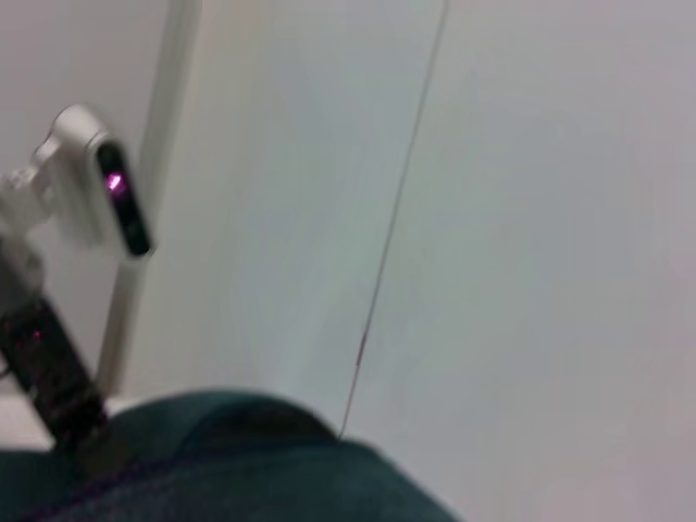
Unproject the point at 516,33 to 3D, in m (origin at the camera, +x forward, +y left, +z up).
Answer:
(0.473, -0.115, 0.164)

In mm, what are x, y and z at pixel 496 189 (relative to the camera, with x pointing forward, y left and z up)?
(487, -104, 54)

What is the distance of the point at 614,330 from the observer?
1.368 ft

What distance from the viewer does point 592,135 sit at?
0.429 m

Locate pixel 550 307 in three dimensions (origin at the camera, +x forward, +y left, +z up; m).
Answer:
(0.451, -0.133, -0.030)

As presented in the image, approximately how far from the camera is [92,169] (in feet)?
1.305

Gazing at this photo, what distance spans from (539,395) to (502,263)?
0.096 m

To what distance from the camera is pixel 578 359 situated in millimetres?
436

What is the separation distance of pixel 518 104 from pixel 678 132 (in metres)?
0.115

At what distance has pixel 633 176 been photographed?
1.346 feet

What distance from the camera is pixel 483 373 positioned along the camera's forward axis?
495 mm

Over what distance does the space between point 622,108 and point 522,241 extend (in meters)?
0.109

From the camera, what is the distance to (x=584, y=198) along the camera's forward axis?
0.434 metres

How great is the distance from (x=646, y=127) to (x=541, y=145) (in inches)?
2.84

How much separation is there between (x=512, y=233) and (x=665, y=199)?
10.8cm

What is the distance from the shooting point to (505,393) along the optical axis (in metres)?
0.479

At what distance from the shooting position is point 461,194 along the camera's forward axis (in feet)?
1.686

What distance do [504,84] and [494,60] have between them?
0.82 inches
